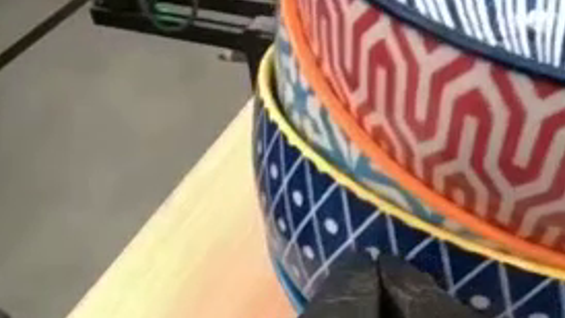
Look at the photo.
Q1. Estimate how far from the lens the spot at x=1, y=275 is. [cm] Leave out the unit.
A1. 160

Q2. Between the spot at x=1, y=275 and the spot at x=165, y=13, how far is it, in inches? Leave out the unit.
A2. 46

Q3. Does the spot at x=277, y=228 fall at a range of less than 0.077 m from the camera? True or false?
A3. false

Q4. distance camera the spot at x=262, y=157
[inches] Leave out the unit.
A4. 5

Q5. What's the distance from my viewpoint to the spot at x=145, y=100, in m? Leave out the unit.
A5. 2.07

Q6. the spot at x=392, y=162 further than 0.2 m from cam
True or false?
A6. false

